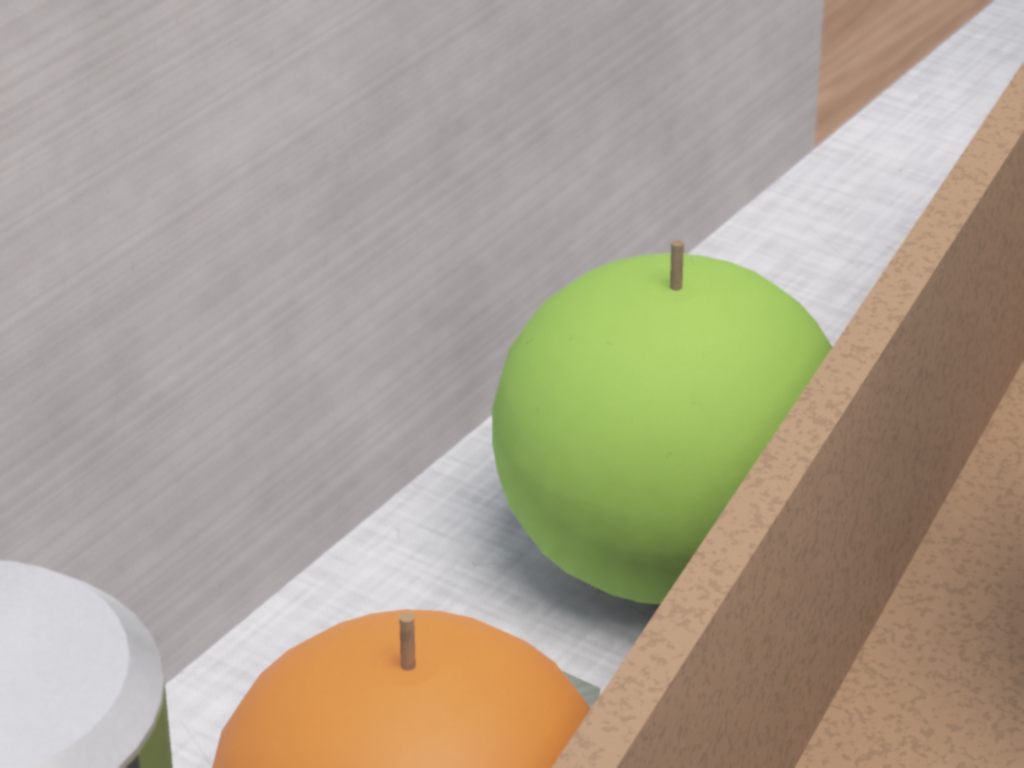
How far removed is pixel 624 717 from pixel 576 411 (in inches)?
4.61

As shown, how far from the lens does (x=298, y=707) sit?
460mm

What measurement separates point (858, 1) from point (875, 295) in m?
1.935

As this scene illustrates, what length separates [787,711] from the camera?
518mm

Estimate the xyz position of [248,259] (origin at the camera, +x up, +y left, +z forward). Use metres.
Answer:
(0.039, 0.082, 0.885)

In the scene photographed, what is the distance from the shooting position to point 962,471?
2.010ft

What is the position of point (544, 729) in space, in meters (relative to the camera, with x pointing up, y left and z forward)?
(-0.056, -0.005, 0.460)

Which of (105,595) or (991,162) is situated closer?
(105,595)

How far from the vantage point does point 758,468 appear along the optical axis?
1.609ft

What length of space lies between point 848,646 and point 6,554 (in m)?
0.350

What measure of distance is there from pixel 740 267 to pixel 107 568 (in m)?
0.357

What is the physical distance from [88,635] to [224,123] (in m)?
0.505

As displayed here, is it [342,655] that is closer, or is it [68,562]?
[342,655]

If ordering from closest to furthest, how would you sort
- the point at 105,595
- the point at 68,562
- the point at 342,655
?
the point at 105,595 → the point at 342,655 → the point at 68,562

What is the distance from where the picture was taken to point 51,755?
1.117 feet

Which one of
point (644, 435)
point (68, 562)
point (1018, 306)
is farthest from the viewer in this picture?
point (68, 562)

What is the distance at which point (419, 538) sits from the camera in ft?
1.963

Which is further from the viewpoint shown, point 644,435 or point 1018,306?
point 1018,306

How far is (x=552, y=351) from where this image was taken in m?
0.552

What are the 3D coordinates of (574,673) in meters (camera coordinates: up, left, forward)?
(-0.057, -0.012, 0.561)

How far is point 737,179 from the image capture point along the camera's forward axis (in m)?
1.161

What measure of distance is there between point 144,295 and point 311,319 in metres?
0.092

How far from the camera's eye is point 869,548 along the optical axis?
54.9 cm
